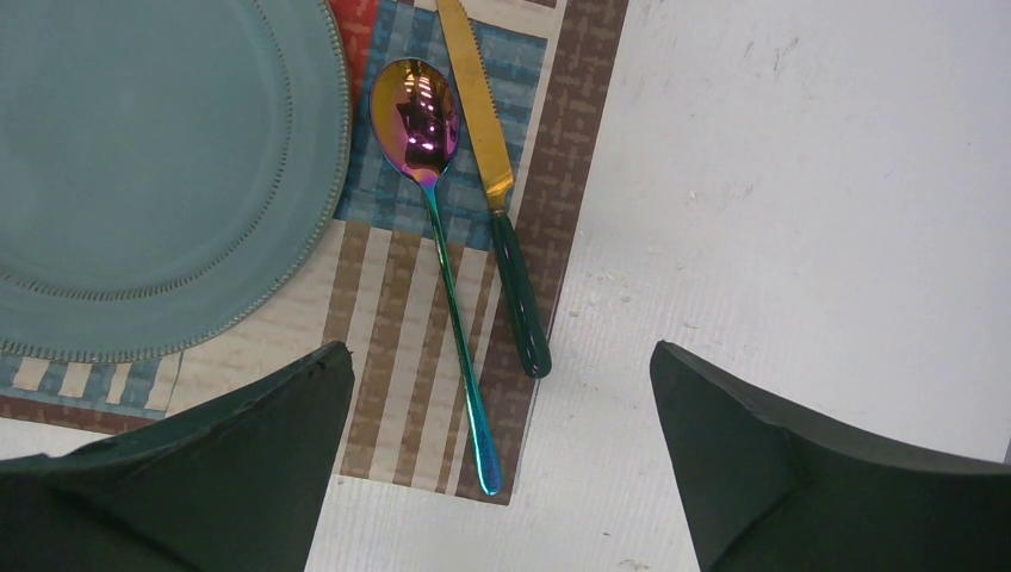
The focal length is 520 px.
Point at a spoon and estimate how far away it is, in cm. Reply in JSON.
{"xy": [415, 118], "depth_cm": 22.6}
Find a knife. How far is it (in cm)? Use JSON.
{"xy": [461, 41], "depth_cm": 24.5}
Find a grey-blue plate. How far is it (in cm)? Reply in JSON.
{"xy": [177, 100], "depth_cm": 23.4}
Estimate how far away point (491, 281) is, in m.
0.260
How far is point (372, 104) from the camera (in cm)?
23.1
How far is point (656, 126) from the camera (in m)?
0.260
